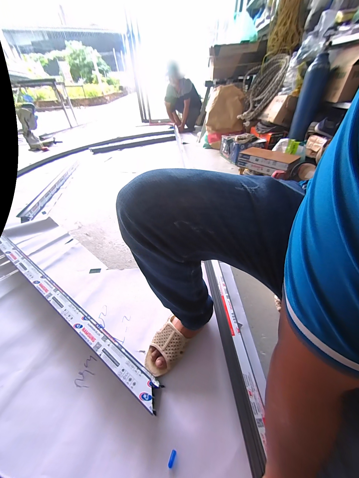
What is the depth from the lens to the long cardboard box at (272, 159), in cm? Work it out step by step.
Edges: (239, 153), (297, 163)
Physical size parallel to the image plane ≈ 47.3 cm
Apparent size = √((297 - 239)² + (163 - 153)²) = 59 px
Focal length ≈ 170 px
Distance from the camera = focal length × physical size / apparent size = 170 × 47.3 / 59 = 136.3 cm
